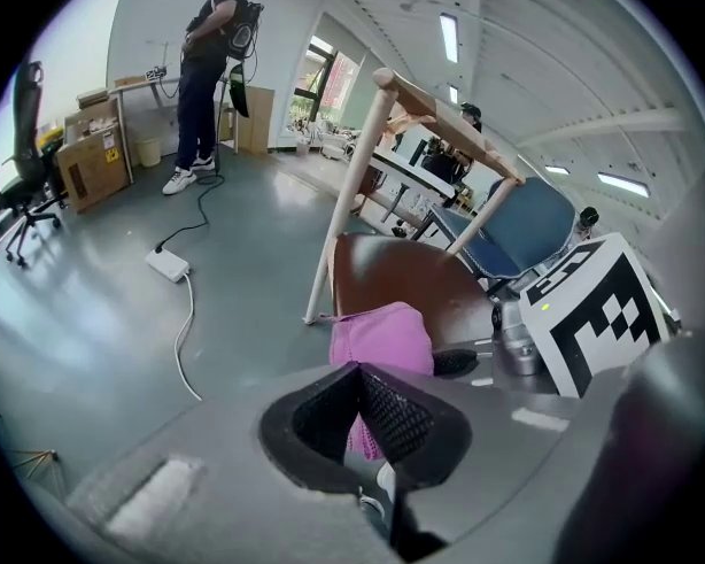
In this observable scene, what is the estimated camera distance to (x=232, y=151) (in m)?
1.350

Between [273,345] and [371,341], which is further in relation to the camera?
[273,345]

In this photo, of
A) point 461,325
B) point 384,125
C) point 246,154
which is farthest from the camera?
point 246,154

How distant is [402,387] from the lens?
2.89 inches

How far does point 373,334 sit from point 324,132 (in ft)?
13.400

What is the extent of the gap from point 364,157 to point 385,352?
248 millimetres

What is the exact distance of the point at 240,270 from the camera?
622 millimetres

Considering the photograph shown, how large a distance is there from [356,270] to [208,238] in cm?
79.3

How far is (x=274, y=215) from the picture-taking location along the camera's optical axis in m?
0.906

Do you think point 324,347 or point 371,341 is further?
point 324,347

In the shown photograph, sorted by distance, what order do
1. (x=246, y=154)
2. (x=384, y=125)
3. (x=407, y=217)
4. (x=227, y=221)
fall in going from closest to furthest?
(x=384, y=125) → (x=227, y=221) → (x=407, y=217) → (x=246, y=154)

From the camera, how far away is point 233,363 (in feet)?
1.384

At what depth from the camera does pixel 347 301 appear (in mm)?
224

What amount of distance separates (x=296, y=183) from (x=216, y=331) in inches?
49.24

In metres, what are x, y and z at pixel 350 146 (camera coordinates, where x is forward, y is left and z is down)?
(3.002, 0.041, -2.766)

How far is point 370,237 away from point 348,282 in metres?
0.128

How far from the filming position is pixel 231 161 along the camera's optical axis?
1185 mm

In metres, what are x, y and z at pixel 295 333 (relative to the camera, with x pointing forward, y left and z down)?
(0.548, 0.188, 0.171)

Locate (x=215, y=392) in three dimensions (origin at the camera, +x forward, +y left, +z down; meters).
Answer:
(0.355, 0.373, 0.301)

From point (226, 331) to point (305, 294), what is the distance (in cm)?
30.6

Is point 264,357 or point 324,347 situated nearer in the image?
point 264,357

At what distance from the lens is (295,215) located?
973 mm

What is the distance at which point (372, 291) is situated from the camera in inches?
9.70
